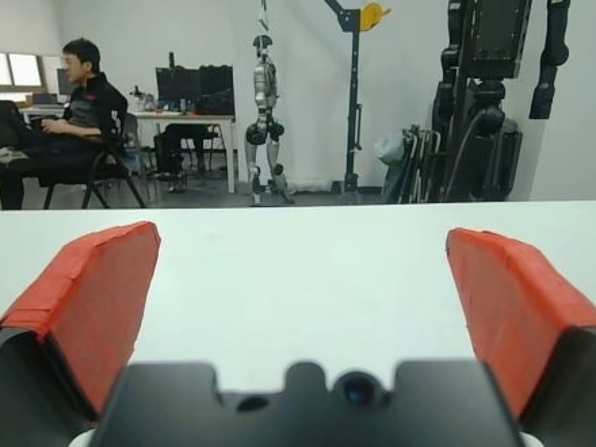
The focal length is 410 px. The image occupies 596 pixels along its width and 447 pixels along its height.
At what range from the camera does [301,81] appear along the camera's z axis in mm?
3231

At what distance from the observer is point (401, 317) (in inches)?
13.46

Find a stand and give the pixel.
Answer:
(501, 54)

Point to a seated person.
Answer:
[72, 110]

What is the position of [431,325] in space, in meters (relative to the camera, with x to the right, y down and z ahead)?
(0.110, 0.084, 0.327)

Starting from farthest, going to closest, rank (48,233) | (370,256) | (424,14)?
(424,14)
(48,233)
(370,256)

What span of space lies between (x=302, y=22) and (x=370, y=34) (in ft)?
1.640

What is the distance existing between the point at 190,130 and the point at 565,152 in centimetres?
288.8

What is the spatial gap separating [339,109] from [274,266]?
116.15 inches

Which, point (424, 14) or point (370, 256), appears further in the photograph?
point (424, 14)

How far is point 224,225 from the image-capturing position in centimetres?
62.1

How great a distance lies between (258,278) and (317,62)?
3.024 meters

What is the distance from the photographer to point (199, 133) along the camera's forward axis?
3.772m

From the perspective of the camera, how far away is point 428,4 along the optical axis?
10.056 feet

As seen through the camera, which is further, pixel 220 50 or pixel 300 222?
pixel 220 50

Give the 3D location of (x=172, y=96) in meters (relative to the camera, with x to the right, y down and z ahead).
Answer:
(-1.073, -1.073, 3.672)

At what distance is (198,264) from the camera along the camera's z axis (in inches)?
18.33

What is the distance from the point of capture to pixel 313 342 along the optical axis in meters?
0.305

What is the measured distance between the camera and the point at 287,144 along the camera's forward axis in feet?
11.059
